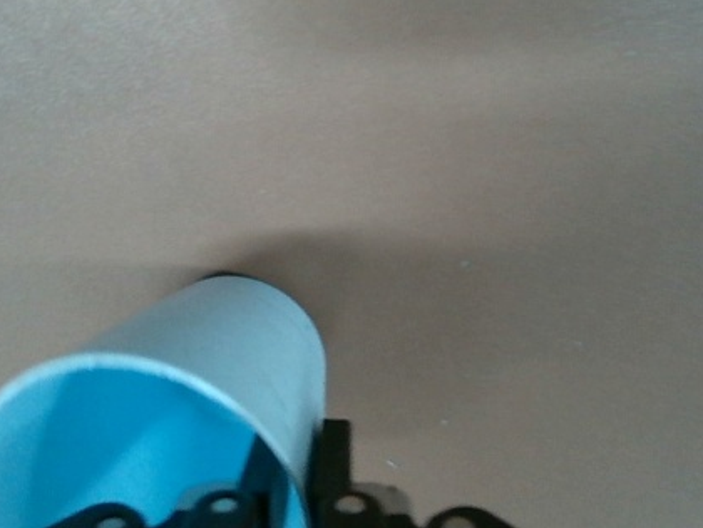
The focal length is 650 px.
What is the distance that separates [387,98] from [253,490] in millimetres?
111

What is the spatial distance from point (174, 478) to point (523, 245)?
0.126 m

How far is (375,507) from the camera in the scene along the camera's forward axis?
12.1cm

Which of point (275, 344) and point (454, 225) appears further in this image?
point (454, 225)

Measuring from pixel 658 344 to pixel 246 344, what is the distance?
139 millimetres

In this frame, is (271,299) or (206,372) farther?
(271,299)

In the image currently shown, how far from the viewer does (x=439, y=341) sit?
21.3cm

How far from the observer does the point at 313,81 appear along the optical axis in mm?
183

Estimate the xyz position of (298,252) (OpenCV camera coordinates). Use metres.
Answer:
(-0.017, -0.004, 0.203)

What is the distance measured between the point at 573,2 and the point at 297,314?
119 mm

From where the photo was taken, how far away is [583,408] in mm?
222

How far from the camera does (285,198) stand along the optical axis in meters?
0.196

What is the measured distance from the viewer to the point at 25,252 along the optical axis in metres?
0.205

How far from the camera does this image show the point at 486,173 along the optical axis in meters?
0.192

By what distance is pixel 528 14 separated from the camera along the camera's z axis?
175 mm

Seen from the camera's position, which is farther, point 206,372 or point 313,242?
point 313,242

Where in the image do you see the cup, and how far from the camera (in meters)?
(230,352), 0.141 meters

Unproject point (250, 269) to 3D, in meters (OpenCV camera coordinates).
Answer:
(-0.032, 0.001, 0.205)
